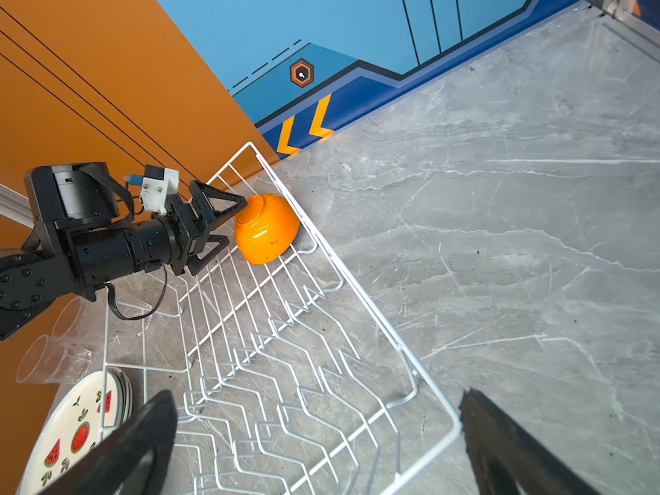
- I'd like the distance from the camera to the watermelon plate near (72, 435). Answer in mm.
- Around 463 millimeters.
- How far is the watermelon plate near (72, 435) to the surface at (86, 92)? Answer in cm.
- Around 55.8 centimeters.
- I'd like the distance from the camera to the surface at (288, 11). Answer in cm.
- Around 43.7 centimeters.
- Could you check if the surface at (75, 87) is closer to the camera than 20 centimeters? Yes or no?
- No.
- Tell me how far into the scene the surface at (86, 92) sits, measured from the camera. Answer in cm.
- Around 49.8 centimeters.
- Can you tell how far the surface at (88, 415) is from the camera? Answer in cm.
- Around 46.9 centimeters.
